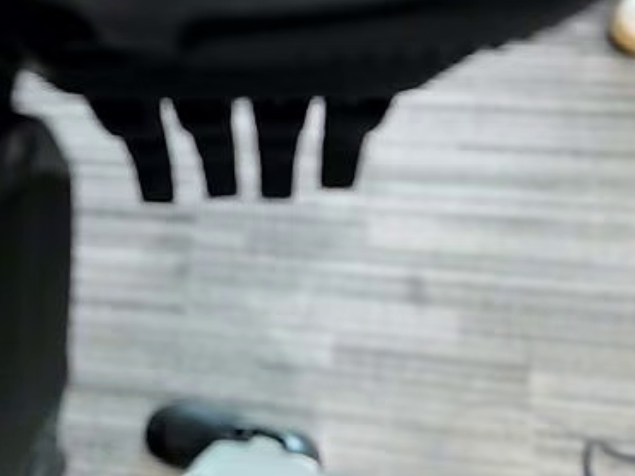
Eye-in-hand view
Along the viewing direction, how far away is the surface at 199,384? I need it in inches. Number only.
22
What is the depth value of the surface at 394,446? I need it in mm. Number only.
539
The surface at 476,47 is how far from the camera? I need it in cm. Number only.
6
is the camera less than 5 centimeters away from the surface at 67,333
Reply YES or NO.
NO
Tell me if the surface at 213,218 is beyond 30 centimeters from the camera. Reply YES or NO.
YES
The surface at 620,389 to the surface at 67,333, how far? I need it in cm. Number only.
58
